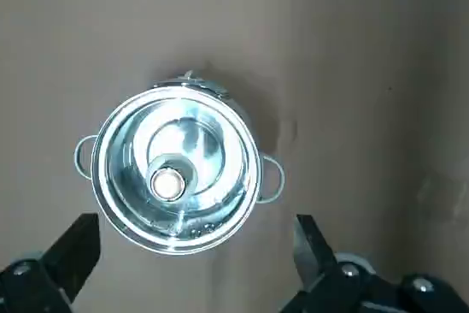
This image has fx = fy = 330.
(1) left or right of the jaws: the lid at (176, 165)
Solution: left
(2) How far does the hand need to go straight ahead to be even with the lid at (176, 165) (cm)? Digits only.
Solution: 26.4
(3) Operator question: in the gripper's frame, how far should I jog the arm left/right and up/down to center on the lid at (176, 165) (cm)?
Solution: 4.8 left, 5.1 down
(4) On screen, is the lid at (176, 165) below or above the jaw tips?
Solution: above
